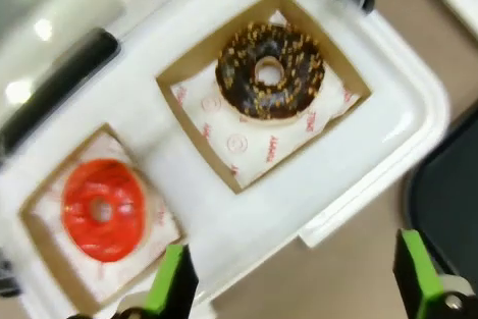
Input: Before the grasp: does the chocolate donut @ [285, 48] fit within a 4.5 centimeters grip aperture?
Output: No
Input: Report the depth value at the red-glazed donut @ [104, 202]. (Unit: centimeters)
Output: Around 29.9 centimeters.
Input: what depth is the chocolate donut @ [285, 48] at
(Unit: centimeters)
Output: Estimated at 30.7 centimeters.
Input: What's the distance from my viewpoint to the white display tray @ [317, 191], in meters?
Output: Estimated at 0.317 meters.
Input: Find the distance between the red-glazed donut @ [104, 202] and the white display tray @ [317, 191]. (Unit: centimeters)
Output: 18.7 centimeters
